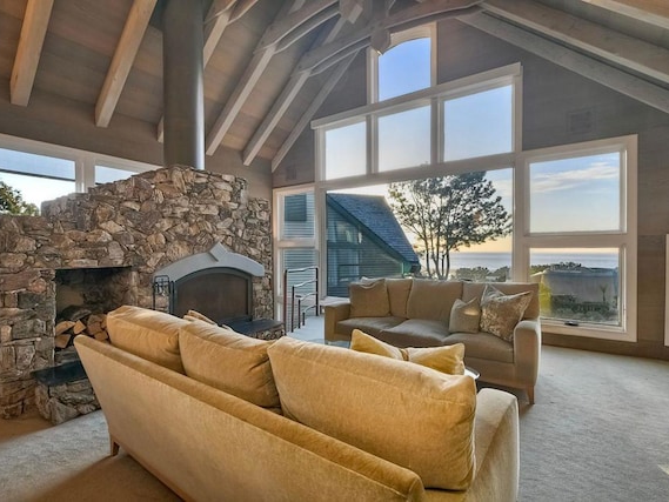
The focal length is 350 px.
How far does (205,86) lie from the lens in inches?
210

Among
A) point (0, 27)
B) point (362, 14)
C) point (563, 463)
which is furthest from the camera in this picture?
point (362, 14)

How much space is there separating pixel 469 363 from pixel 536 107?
357cm

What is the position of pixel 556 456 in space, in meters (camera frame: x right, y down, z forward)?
(1.36, 1.26, 2.14)

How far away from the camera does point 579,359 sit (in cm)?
396

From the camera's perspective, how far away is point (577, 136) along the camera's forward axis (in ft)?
14.3

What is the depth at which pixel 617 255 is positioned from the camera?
4234mm

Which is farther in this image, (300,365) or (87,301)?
(87,301)

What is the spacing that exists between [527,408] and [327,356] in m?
2.37

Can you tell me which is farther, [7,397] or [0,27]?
[0,27]

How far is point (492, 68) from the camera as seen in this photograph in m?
4.87

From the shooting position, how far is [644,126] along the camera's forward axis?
13.1ft

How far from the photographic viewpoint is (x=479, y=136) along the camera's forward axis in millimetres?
5116

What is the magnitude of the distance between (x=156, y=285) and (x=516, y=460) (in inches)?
140

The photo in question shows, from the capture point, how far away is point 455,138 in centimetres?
531

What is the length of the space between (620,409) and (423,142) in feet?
13.8

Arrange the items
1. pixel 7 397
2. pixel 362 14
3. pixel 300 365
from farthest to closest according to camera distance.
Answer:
pixel 362 14, pixel 7 397, pixel 300 365

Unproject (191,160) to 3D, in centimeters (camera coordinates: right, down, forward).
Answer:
(-171, -108, 421)

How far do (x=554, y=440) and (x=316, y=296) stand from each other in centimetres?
472

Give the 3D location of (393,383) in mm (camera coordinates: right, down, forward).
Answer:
(175, 396, 1050)

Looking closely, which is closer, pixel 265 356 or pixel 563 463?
pixel 265 356

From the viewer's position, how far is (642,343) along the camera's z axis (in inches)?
159

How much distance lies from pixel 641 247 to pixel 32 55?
706cm
